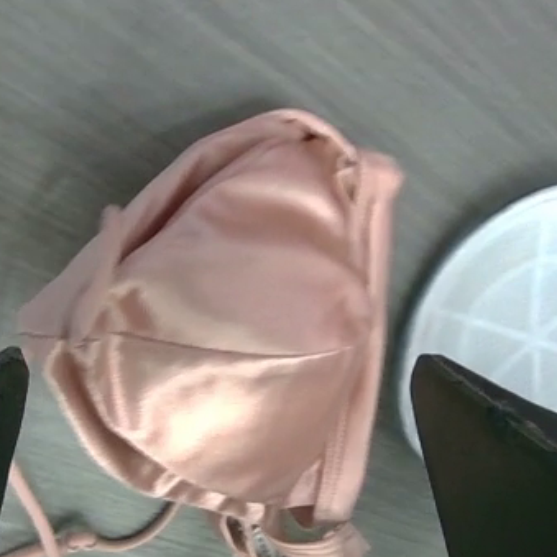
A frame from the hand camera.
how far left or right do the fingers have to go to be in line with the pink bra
It comes to 0.5 centimeters to the left.
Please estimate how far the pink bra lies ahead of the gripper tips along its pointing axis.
Roughly 2.2 centimeters.
